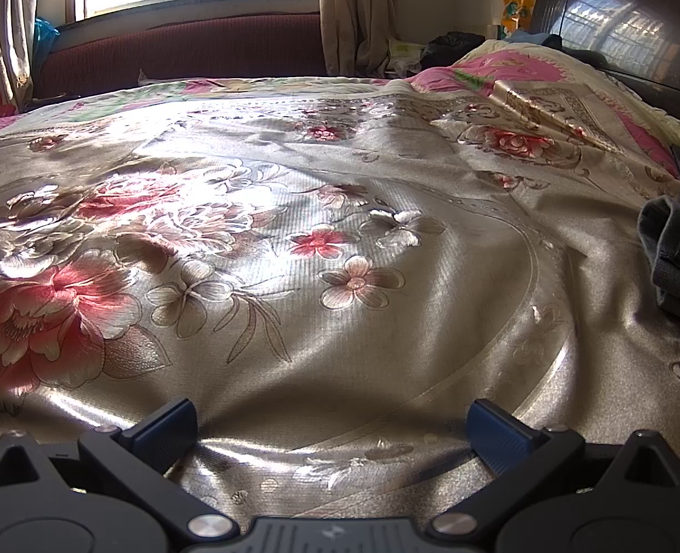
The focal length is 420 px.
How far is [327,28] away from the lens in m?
1.61

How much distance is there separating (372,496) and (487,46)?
1231 mm

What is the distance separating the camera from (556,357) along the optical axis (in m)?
0.15

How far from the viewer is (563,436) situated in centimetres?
7.7

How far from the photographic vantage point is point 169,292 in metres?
0.18

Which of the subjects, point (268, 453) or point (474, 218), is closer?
point (268, 453)

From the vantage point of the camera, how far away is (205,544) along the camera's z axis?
5.1cm

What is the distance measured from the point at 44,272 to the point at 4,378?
77mm

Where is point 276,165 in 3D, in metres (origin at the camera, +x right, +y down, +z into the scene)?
(-0.053, -0.093, 0.334)

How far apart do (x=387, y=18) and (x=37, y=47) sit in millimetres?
1695

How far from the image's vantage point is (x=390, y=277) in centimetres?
19.6

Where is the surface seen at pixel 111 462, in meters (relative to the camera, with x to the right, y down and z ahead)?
(-0.045, 0.036, 0.067)

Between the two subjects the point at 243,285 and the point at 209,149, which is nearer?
the point at 243,285

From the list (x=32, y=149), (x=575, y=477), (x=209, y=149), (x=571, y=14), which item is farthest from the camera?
(x=571, y=14)

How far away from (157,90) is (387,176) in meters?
0.77

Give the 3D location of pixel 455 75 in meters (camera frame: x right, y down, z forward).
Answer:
(0.223, -0.398, 0.723)

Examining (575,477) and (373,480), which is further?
(373,480)

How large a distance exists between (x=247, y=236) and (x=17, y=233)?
0.18 m

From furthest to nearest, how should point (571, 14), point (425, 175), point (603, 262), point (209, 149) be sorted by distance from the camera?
point (571, 14) → point (209, 149) → point (425, 175) → point (603, 262)

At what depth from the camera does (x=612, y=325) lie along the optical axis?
171 mm

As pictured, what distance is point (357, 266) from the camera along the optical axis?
0.20 meters

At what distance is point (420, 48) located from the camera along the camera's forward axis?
1638 mm

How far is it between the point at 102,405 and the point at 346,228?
158 mm
